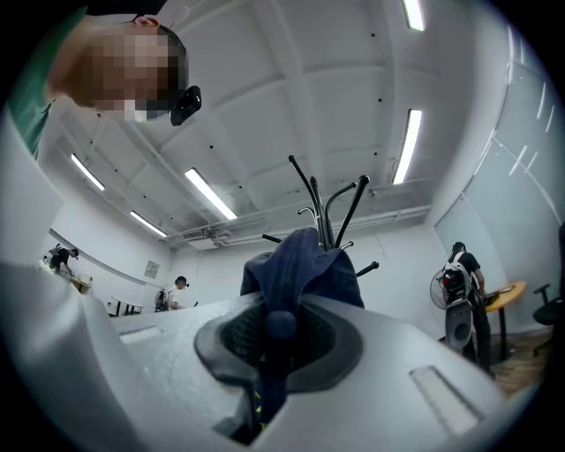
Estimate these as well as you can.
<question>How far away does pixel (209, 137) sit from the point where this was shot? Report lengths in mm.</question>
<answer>2053 millimetres</answer>
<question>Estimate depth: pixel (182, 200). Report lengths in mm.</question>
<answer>3042 millimetres</answer>
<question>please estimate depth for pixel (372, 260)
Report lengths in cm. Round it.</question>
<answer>249 centimetres</answer>
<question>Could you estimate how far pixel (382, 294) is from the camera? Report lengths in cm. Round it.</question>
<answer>205 centimetres</answer>
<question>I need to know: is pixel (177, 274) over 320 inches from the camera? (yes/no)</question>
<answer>No</answer>
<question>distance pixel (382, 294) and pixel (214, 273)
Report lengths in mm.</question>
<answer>4203 millimetres</answer>
